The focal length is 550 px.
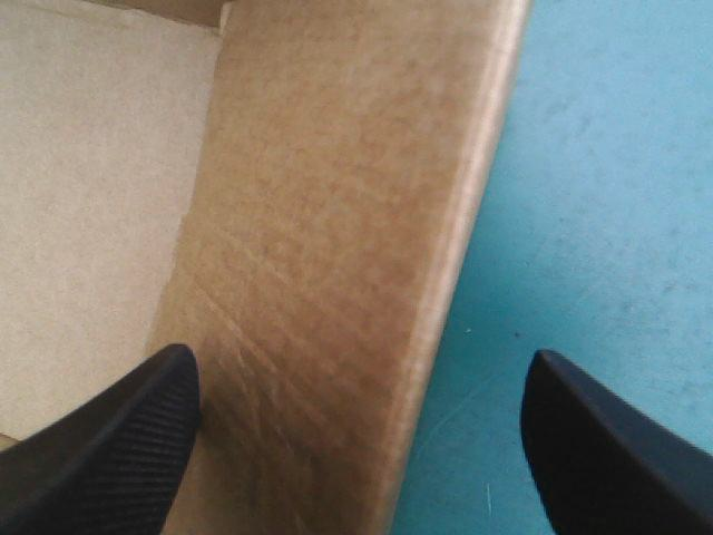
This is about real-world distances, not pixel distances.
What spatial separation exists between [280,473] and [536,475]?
0.173ft

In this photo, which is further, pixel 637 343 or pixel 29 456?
pixel 637 343

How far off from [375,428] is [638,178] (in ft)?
0.439

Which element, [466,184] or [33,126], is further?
[33,126]

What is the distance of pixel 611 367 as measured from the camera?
0.176m

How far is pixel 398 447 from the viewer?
8.1cm

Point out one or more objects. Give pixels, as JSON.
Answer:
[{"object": "wall", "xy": [335, 224]}]

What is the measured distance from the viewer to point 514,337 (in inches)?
7.17

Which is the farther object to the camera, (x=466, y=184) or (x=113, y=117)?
(x=113, y=117)

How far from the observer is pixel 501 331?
0.183 m

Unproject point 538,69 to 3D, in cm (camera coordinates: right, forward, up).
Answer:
(5.9, 17.9, 5.6)

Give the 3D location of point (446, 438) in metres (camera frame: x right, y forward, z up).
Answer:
(0.031, 0.188, -0.067)

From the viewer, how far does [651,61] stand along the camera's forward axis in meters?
0.172

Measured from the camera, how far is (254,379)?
0.382 feet

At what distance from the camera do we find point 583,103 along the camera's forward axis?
176mm

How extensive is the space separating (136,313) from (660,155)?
0.621 ft

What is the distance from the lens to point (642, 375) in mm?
174

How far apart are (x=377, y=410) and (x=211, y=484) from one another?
63 mm
